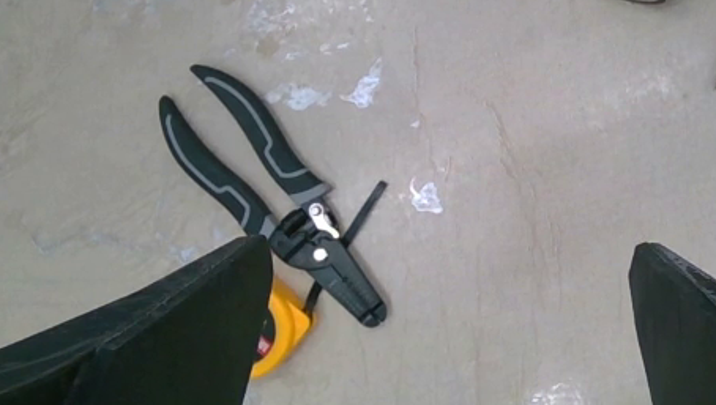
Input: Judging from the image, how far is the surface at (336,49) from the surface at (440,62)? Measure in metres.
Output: 0.06
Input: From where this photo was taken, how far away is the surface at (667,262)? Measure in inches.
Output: 5
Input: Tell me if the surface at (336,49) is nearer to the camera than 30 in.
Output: yes
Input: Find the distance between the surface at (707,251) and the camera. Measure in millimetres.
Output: 336
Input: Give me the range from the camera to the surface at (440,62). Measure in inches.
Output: 15
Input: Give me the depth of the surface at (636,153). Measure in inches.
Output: 13
